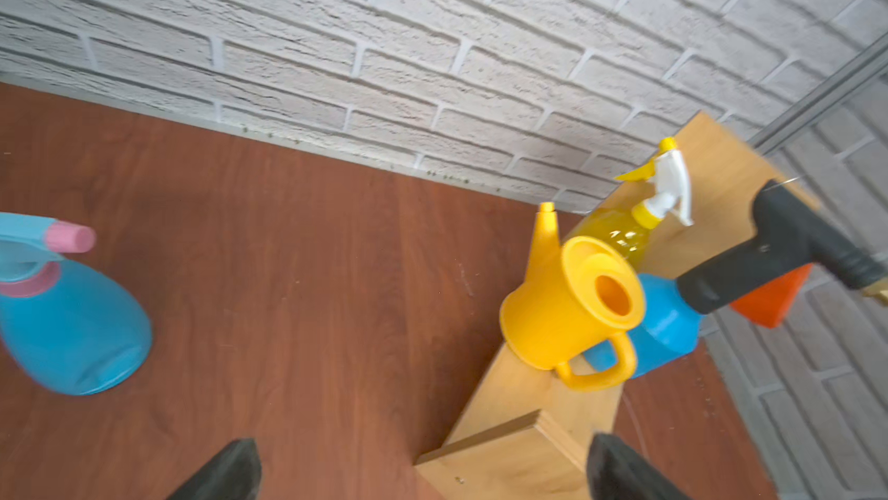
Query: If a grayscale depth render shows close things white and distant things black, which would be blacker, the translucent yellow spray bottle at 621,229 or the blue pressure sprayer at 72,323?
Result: the translucent yellow spray bottle
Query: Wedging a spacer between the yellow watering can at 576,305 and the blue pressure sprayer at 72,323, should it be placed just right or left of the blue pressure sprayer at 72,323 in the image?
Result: right
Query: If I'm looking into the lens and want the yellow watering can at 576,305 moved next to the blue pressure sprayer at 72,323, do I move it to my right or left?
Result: right
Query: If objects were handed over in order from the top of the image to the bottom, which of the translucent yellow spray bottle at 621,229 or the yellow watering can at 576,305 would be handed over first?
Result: the translucent yellow spray bottle
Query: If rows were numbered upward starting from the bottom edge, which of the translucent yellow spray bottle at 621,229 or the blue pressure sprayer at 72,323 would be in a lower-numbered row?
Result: the blue pressure sprayer
